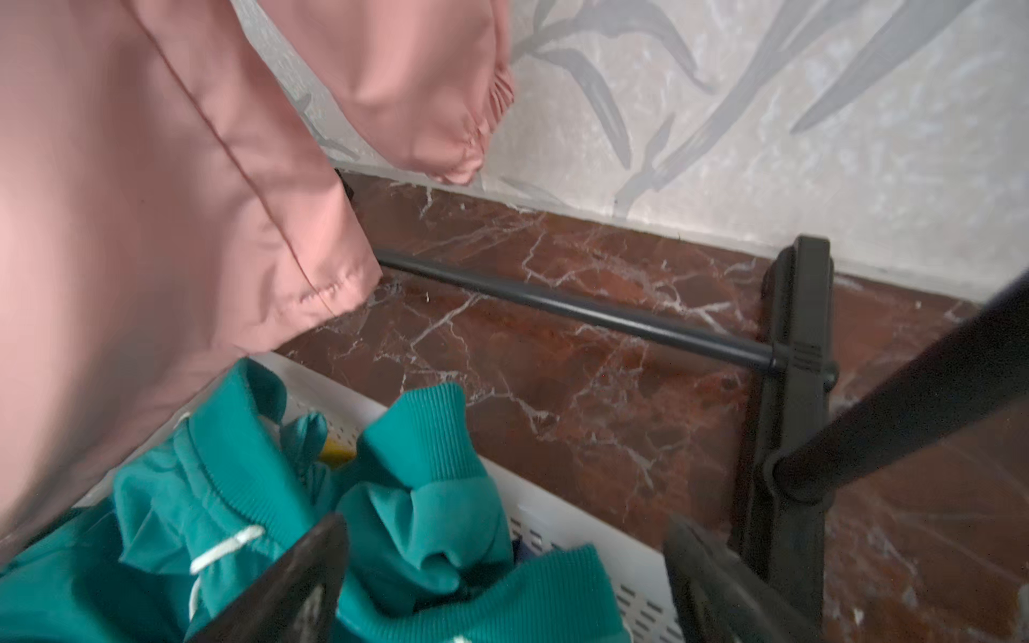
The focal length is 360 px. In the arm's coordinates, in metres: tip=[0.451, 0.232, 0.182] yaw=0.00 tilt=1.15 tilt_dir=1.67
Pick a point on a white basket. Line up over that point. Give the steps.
White basket: pixel (584, 535)
Going straight down, the gripper lands at: (532, 559)
Gap right in the image ≈ 0.019 m
Gap up in the image ≈ 0.009 m
Image right, in the arm's axes = (cos(yaw), sin(yaw)) = (cos(0.00), sin(0.00)) = (1.000, 0.000)
Image up, in the arm's axes = (-sin(yaw), cos(yaw)) = (0.000, 1.000)
Move = gap right × image right + gap up × image up = 0.019 × (1.000, 0.000) + 0.009 × (0.000, 1.000) = (0.019, 0.009) m
Target = tip + move = (0.451, 0.232) + (0.019, 0.009) = (0.470, 0.241) m
Length of the move = √(0.019² + 0.009²) = 0.021 m
Already lined up (within 0.02 m)? 0.021 ≥ 0.02, so no
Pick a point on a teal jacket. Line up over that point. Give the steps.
Teal jacket: pixel (389, 501)
Going straight down, the gripper lands at: (532, 559)
Gap right in the image ≈ -0.057 m
Gap up in the image ≈ 0.019 m
Image right, in the arm's axes = (cos(yaw), sin(yaw)) = (cos(0.00), sin(0.00)) = (1.000, 0.000)
Image up, in the arm's axes = (-sin(yaw), cos(yaw)) = (0.000, 1.000)
Move = gap right × image right + gap up × image up = -0.057 × (1.000, 0.000) + 0.019 × (0.000, 1.000) = (-0.057, 0.019) m
Target = tip + move = (0.451, 0.232) + (-0.057, 0.019) = (0.394, 0.251) m
Length of the move = √((-0.057)² + 0.019²) = 0.060 m
Already lined up (within 0.02 m)? 0.060 ≥ 0.02, so no
